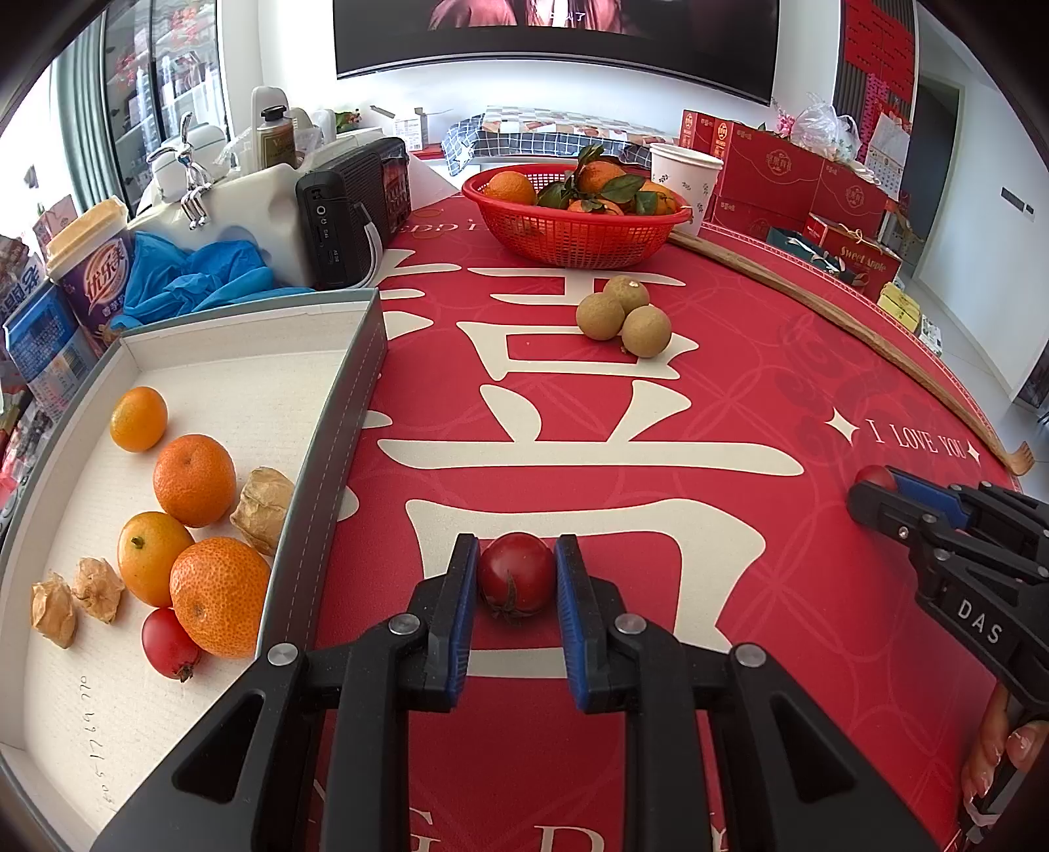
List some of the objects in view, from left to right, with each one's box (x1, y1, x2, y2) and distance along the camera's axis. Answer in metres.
- dried physalis fruit: [230, 467, 294, 556], 0.105 m
- black speaker: [296, 138, 411, 290], 0.216 m
- red plastic basket: [462, 163, 692, 269], 0.223 m
- brown longan: [576, 292, 625, 341], 0.186 m
- brown longan: [603, 275, 650, 315], 0.196 m
- brown longan: [622, 305, 672, 358], 0.178 m
- white paper cup: [649, 143, 724, 236], 0.267 m
- red gift box: [681, 111, 824, 222], 0.888 m
- red gift box: [705, 197, 804, 242], 1.031 m

